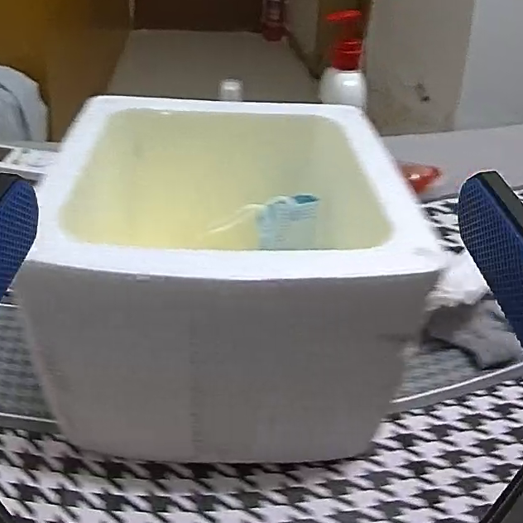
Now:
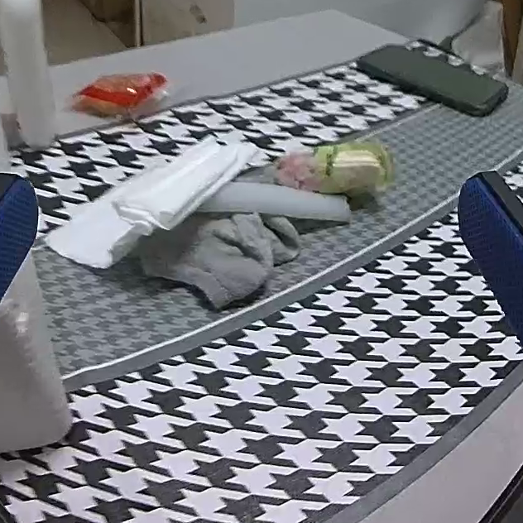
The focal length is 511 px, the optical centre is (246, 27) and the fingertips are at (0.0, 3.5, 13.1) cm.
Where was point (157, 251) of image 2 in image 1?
[443, 319]
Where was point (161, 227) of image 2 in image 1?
[465, 302]
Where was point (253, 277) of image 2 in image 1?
[512, 347]
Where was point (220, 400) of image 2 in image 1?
[477, 434]
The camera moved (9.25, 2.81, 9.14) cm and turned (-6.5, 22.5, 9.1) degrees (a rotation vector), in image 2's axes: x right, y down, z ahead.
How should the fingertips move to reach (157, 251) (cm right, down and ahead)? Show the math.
Match in image 1: (443, 319)
Lens distortion: too large to triangulate
Estimated depth ≈ 27.7 cm
Right of the camera ≈ -5.2 cm
Down from the camera ≈ 13.2 cm
From the fingertips = (right, down, depth) - fingertips = (-5.2, 13.2, 27.7) - (0.0, 3.5, 13.1) = (-5.2, 9.7, 14.6) cm
Would closing now pinch that exact spot? no
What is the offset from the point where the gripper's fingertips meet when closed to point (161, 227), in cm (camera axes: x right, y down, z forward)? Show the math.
Match in image 1: (465, 302)
Lens distortion: too large to triangulate
Estimated depth ≈ 25.3 cm
Right of the camera ≈ -4.5 cm
Down from the camera ≈ 10.6 cm
From the fingertips = (right, down, depth) - fingertips = (-4.5, 10.6, 25.3) - (0.0, 3.5, 13.1) = (-4.5, 7.1, 12.2) cm
Would closing now pinch that exact spot? no
